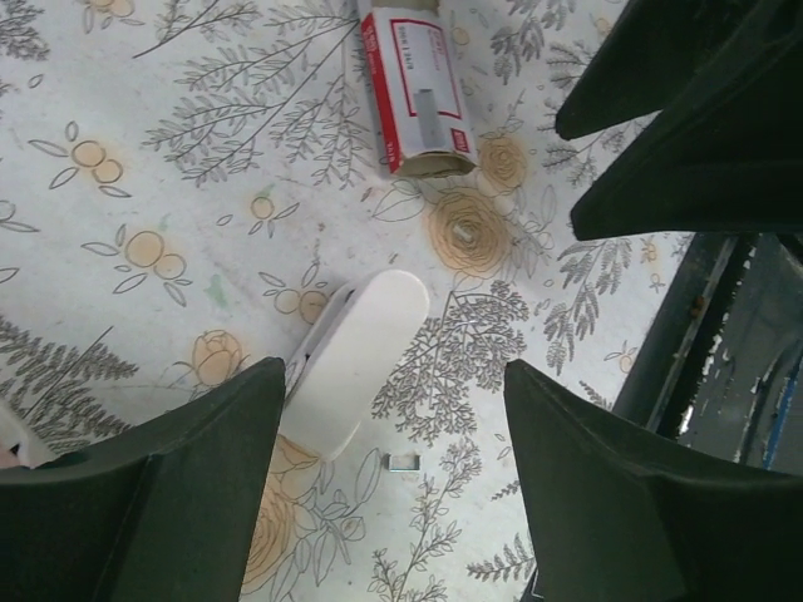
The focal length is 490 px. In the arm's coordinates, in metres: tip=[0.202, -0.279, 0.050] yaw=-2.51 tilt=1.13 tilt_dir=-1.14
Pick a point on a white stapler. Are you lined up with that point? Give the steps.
White stapler: at (359, 365)
Going straight down, the gripper lands at: (389, 368)
Offset right in the picture ≈ -0.009 m
Offset up in the picture ≈ 0.001 m
Picture right, in the arm's axes = (cos(yaw), sin(yaw)) = (cos(-2.51), sin(-2.51)) = (-0.807, -0.590)
Picture up, in the arm's axes = (-sin(yaw), cos(yaw)) = (0.590, -0.807)
Move = offset right × picture right + offset up × picture up = -0.009 × (-0.807, -0.590) + 0.001 × (0.590, -0.807) = (0.008, 0.005) m
New position = tip + move = (0.202, -0.279) + (0.008, 0.005) = (0.210, -0.274) m
Length of the move = √(0.008² + 0.005²) = 0.009 m
Lined up (within 0.02 m)? 0.009 < 0.02, so yes
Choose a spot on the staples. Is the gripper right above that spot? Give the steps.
Staples: at (414, 87)
Going straight down, the gripper lands at: (389, 368)
Offset right in the picture ≈ 0.015 m
Offset up in the picture ≈ 0.115 m
Picture right, in the arm's axes = (cos(yaw), sin(yaw)) = (cos(-2.51), sin(-2.51)) = (-0.807, -0.590)
Picture up, in the arm's axes = (-sin(yaw), cos(yaw)) = (0.590, -0.807)
Move = offset right × picture right + offset up × picture up = 0.015 × (-0.807, -0.590) + 0.115 × (0.590, -0.807) = (0.056, -0.102) m
New position = tip + move = (0.202, -0.279) + (0.056, -0.102) = (0.258, -0.381) m
Length of the move = √(0.056² + (-0.102)²) = 0.116 m
Lined up (within 0.02 m)? 0.116 ≥ 0.02, so no
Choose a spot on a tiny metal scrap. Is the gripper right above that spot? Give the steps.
Tiny metal scrap: at (404, 463)
Going straight down, the gripper lands at: (389, 368)
Offset right in the picture ≈ 0.022 m
Offset up in the picture ≈ -0.032 m
Picture right, in the arm's axes = (cos(yaw), sin(yaw)) = (cos(-2.51), sin(-2.51)) = (-0.807, -0.590)
Picture up, in the arm's axes = (-sin(yaw), cos(yaw)) = (0.590, -0.807)
Move = offset right × picture right + offset up × picture up = 0.022 × (-0.807, -0.590) + (-0.032) × (0.590, -0.807) = (-0.037, 0.013) m
New position = tip + move = (0.202, -0.279) + (-0.037, 0.013) = (0.165, -0.266) m
Length of the move = √((-0.037)² + 0.013²) = 0.039 m
Lined up (within 0.02 m)? 0.039 ≥ 0.02, so no
